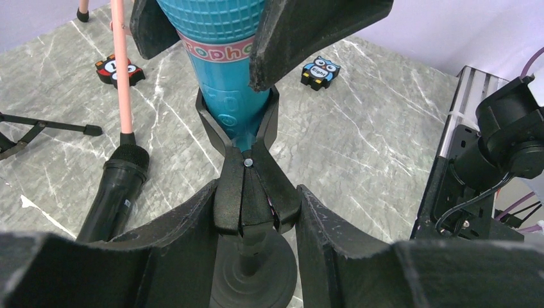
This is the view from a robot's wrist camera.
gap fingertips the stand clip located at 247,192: 2.4 centimetres
